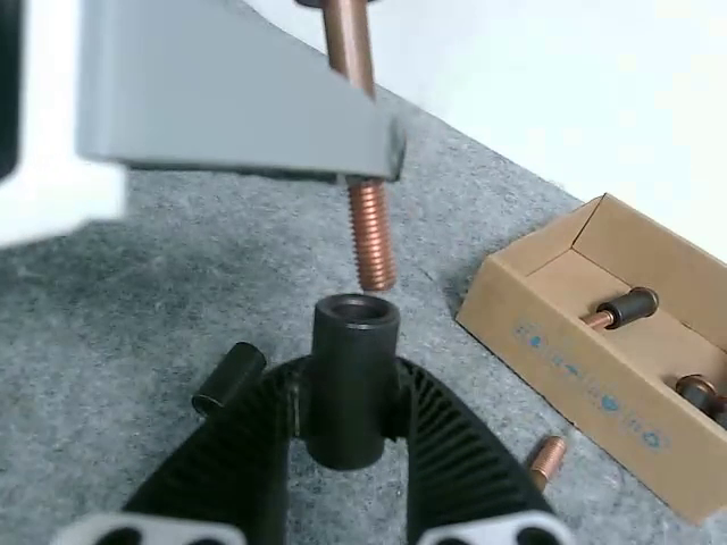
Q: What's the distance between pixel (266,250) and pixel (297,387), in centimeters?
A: 20.9
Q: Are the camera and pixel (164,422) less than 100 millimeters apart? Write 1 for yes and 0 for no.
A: 0
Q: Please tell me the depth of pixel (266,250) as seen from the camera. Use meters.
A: 0.312
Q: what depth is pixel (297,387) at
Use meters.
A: 0.112
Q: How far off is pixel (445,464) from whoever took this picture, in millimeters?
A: 91
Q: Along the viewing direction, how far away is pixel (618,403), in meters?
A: 0.241
